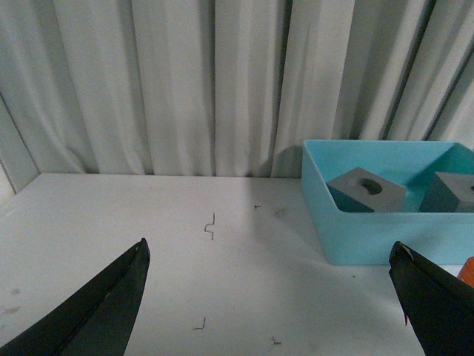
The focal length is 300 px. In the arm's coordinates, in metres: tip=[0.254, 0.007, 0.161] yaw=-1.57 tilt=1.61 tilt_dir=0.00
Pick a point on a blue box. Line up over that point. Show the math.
Blue box: at (440, 244)
Spot straight below the gripper: below the picture
Gap right in the picture ≈ 0.285 m
Gap up in the picture ≈ 0.240 m
Picture right, in the arm's axes = (cos(yaw), sin(yaw)) = (cos(-1.57), sin(-1.57)) = (0.001, -1.000)
Picture up, in the arm's axes = (-sin(yaw), cos(yaw)) = (1.000, 0.001)
Move = gap right × picture right + gap up × picture up = 0.285 × (0.001, -1.000) + 0.240 × (1.000, 0.001) = (0.240, -0.285) m
New position = tip + move = (0.254, 0.007) + (0.240, -0.285) = (0.494, -0.278) m
Distance to move = √(0.240² + (-0.285)²) = 0.373 m
Already lined up (within 0.02 m)? 0.373 ≥ 0.02, so no
